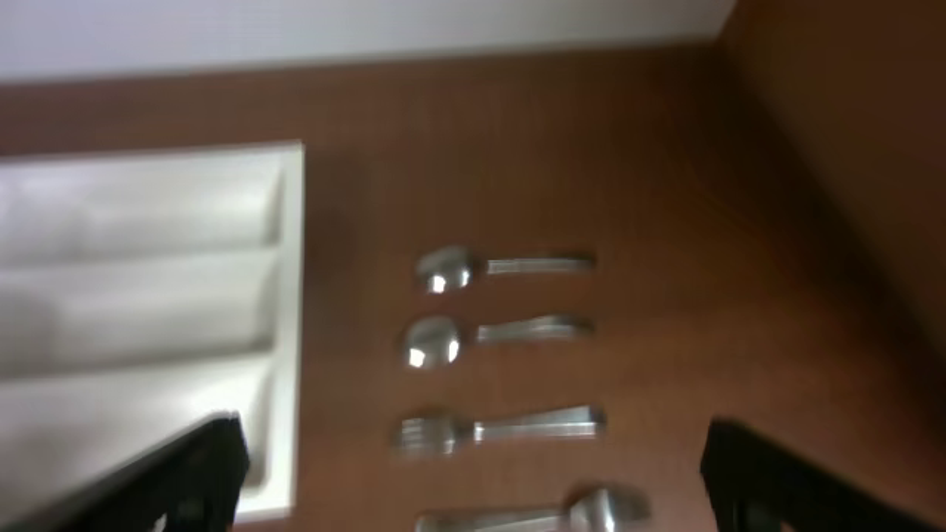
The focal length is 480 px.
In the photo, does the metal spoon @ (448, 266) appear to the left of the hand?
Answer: Yes
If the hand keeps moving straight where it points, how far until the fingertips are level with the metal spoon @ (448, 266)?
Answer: It's 370mm.
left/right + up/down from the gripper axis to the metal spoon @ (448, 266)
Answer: You'd move 23mm left and 133mm down.
